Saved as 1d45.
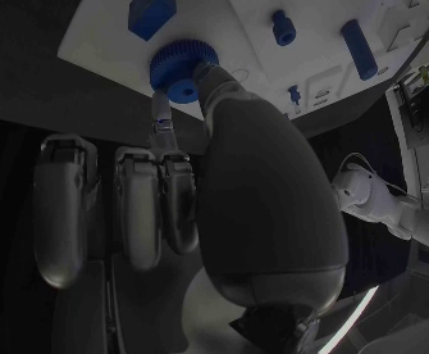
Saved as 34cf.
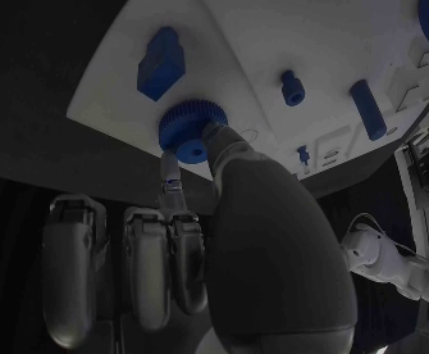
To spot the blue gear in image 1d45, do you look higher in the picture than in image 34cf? Yes
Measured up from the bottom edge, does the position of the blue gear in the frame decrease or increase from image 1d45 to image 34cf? Decrease
